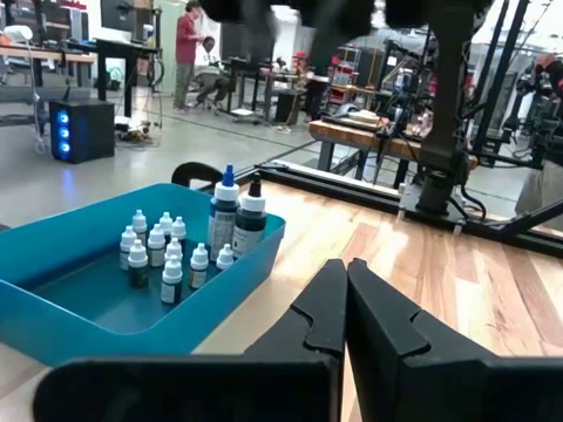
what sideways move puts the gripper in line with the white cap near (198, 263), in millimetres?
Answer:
left by 134mm
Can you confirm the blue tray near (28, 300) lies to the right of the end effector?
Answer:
no
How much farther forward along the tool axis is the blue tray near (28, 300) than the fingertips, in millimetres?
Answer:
133mm
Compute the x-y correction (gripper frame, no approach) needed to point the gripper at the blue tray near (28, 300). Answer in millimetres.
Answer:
left by 214mm, then down by 94mm
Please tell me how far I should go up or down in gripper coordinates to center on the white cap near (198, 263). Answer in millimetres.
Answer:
down by 131mm
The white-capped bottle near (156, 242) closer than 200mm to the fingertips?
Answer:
no
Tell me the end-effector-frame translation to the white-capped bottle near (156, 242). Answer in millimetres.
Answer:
left by 189mm, then down by 119mm, then forward by 292mm
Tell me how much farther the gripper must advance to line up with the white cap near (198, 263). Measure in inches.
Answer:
10.4in
